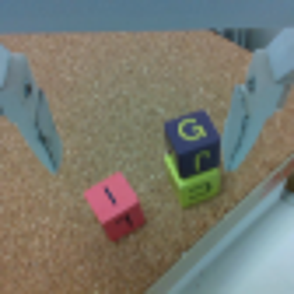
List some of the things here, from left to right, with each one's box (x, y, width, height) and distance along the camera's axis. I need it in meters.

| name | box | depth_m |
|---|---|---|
| red letter block | [84, 172, 60, 70] | 0.296 |
| white tray | [147, 154, 147, 140] | 0.399 |
| green letter block | [164, 154, 56, 52] | 0.299 |

